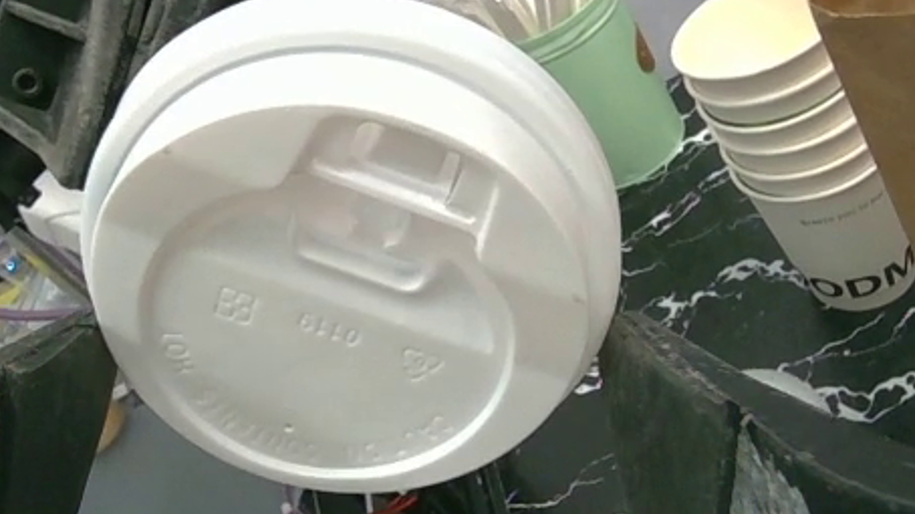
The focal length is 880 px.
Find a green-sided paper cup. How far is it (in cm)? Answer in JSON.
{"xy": [593, 55], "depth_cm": 64.6}
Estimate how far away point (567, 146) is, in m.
0.124
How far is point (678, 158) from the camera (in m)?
0.700
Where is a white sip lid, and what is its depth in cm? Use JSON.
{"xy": [349, 216], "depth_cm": 12.3}
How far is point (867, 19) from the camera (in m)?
0.219
